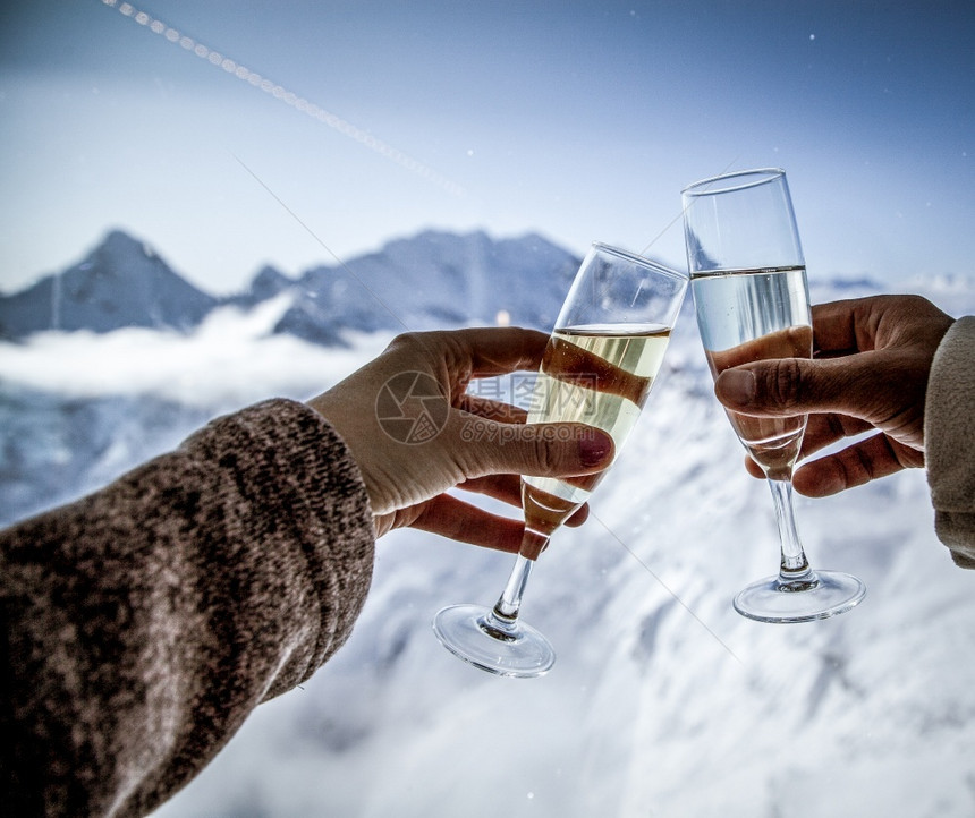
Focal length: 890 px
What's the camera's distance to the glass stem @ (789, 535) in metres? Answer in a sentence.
The camera is 0.413 metres from the glass stem @ (789, 535).
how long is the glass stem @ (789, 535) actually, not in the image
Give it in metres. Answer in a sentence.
I'd guess 0.048 metres.
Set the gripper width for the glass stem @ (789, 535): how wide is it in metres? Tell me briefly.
roughly 0.009 metres
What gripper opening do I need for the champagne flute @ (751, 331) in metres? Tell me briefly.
Something like 0.045 metres.
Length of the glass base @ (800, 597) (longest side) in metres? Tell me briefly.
About 0.058 metres.
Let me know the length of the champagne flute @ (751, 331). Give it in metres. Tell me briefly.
Best guess, 0.198 metres.
